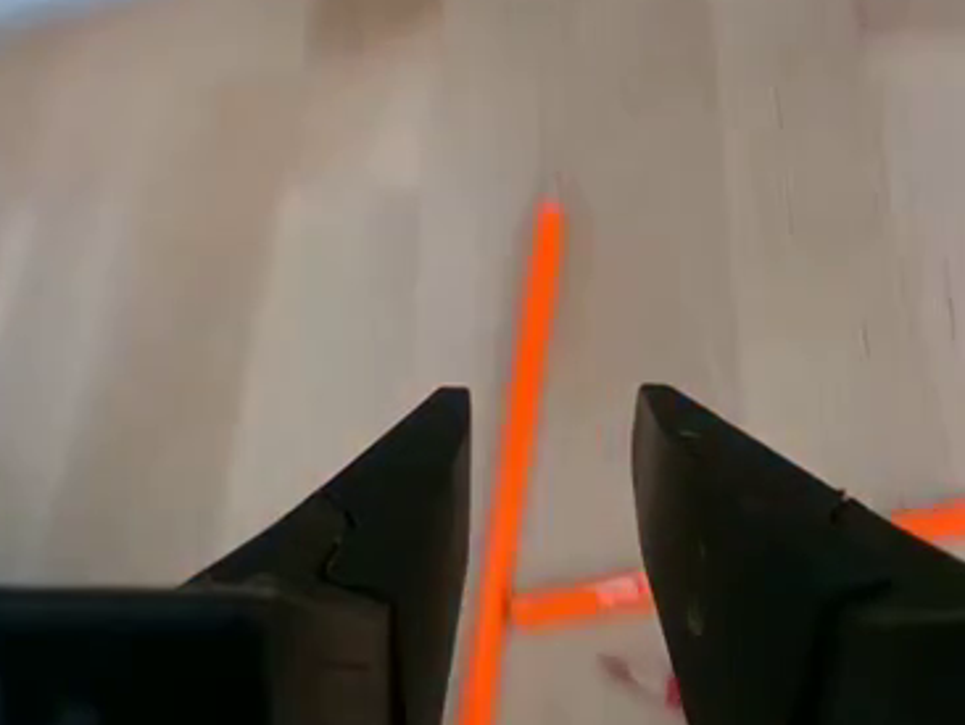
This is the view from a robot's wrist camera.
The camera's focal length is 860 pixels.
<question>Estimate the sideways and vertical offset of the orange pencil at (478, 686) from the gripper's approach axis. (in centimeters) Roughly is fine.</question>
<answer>1 to the left and 11 down</answer>
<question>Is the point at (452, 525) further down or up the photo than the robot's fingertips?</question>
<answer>Down</answer>
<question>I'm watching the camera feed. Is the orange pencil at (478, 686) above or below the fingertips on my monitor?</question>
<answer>Below</answer>
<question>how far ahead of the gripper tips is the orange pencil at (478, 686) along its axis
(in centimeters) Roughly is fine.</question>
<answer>6</answer>
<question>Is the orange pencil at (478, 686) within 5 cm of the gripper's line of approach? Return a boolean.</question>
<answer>False</answer>
